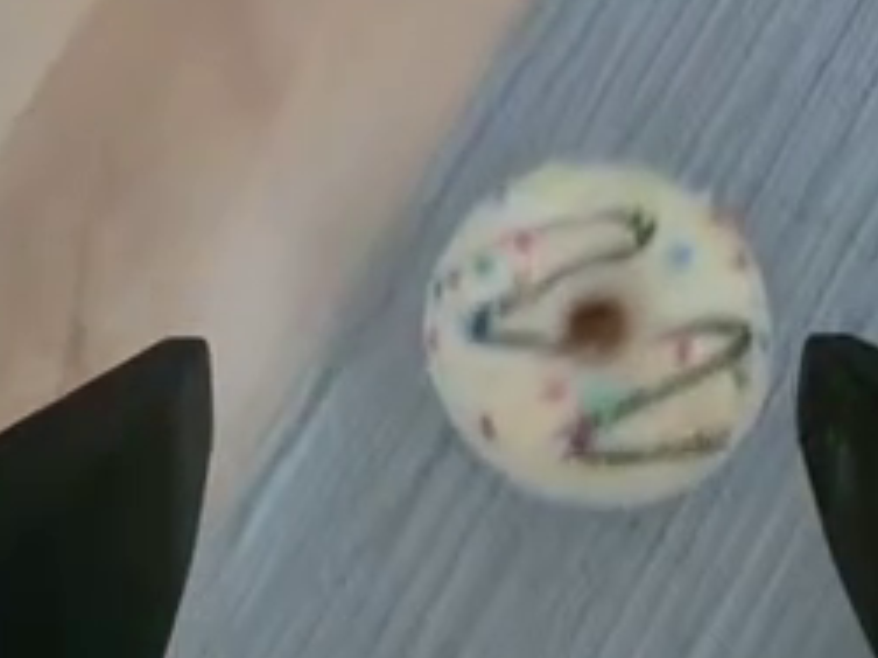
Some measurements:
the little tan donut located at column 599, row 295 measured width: 4.8 cm
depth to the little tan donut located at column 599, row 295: 15.9 cm
